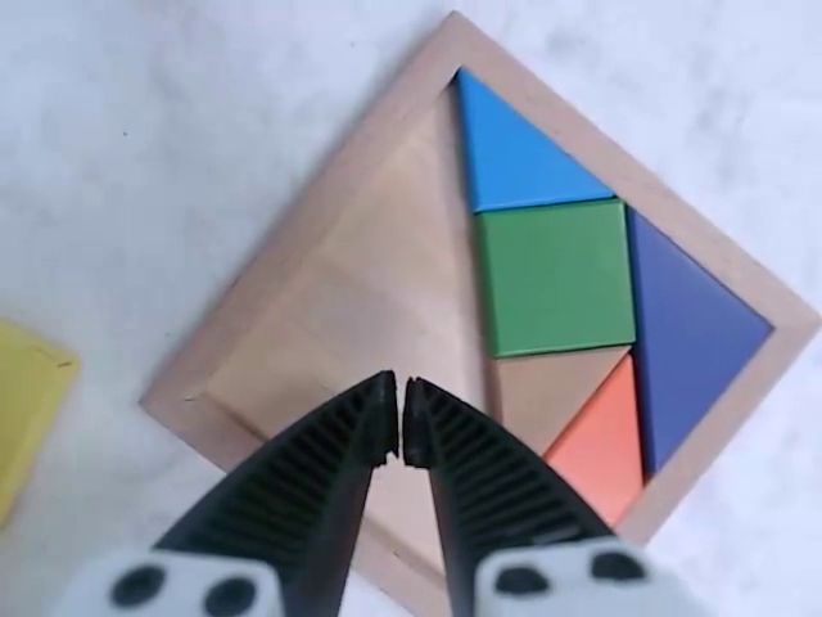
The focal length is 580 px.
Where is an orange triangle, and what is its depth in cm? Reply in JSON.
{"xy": [597, 456], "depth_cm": 14.2}
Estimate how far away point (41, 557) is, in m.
0.144
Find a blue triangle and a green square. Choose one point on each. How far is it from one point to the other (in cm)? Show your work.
Blue triangle: pixel (700, 334), depth ~ 14.2 cm
Green square: pixel (555, 260), depth ~ 13.9 cm
Offset in the image plane ~ 4.0 cm
Depth offset = 14.2 - 13.9 = 0.3 cm
Distance = sqrt(offset in the image plane**2 + depth offset**2) = sqrt(4.0**2 + 0.3**2) = 4.0 cm
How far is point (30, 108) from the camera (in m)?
0.140
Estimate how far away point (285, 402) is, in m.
0.144
